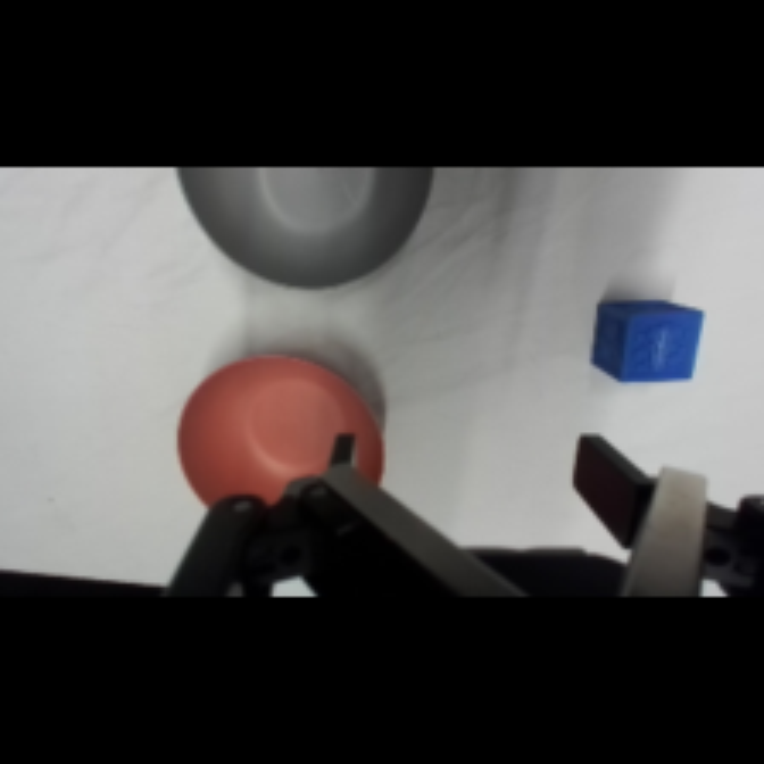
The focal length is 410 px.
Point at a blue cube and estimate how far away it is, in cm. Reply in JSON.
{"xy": [646, 339], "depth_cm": 31.2}
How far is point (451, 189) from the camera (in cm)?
33.1
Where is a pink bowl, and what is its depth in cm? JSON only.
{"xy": [274, 428], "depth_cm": 40.0}
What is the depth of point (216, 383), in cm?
34.1
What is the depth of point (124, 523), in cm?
44.3
